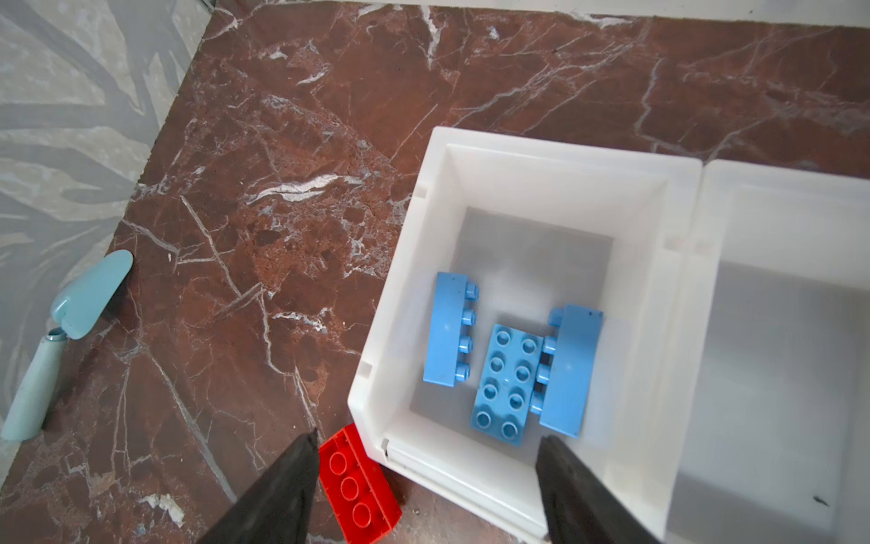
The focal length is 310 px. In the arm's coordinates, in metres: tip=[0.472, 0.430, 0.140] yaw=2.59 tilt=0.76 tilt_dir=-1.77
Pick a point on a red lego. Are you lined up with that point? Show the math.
Red lego: pixel (364, 503)
Where the gripper would land if lowered vertically: (472, 399)
Gap right in the picture ≈ -0.070 m
Gap up in the picture ≈ -0.061 m
Picture right, in the arm's axes = (cos(yaw), sin(yaw)) = (cos(2.59), sin(2.59)) = (-0.852, 0.524)
Picture up, in the arm's axes = (-sin(yaw), cos(yaw)) = (-0.524, -0.852)
Move = gap right × picture right + gap up × picture up = -0.070 × (-0.852, 0.524) + (-0.061) × (-0.524, -0.852) = (0.092, 0.015) m
New position = tip + move = (0.472, 0.430) + (0.092, 0.015) = (0.564, 0.445) m
Distance to move = √(0.092² + 0.015²) = 0.093 m
Lined up (within 0.02 m)? 0.093 ≥ 0.02, so no
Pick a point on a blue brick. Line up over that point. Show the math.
Blue brick: pixel (560, 405)
Where the gripper would land if lowered vertically: (472, 399)
Gap right in the picture ≈ 0.050 m
Gap up in the picture ≈ 0.001 m
Picture right, in the arm's axes = (cos(yaw), sin(yaw)) = (cos(2.59), sin(2.59)) = (-0.852, 0.524)
Picture up, in the arm's axes = (-sin(yaw), cos(yaw)) = (-0.524, -0.852)
Move = gap right × picture right + gap up × picture up = 0.050 × (-0.852, 0.524) + 0.001 × (-0.524, -0.852) = (-0.043, 0.025) m
New position = tip + move = (0.472, 0.430) + (-0.043, 0.025) = (0.429, 0.455) m
Distance to move = √((-0.043)² + 0.025²) = 0.050 m
Already lined up (within 0.02 m)? 0.050 ≥ 0.02, so no
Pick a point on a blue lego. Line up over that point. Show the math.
Blue lego: pixel (448, 369)
Where the gripper would land if lowered vertically: (472, 399)
Gap right in the picture ≈ -0.010 m
Gap up in the picture ≈ 0.018 m
Picture right, in the arm's axes = (cos(yaw), sin(yaw)) = (cos(2.59), sin(2.59)) = (-0.852, 0.524)
Picture up, in the arm's axes = (-sin(yaw), cos(yaw)) = (-0.524, -0.852)
Move = gap right × picture right + gap up × picture up = -0.010 × (-0.852, 0.524) + 0.018 × (-0.524, -0.852) = (-0.001, -0.021) m
New position = tip + move = (0.472, 0.430) + (-0.001, -0.021) = (0.471, 0.409) m
Distance to move = √((-0.001)² + (-0.021)²) = 0.021 m
Already lined up (within 0.02 m)? 0.021 ≥ 0.02, so no
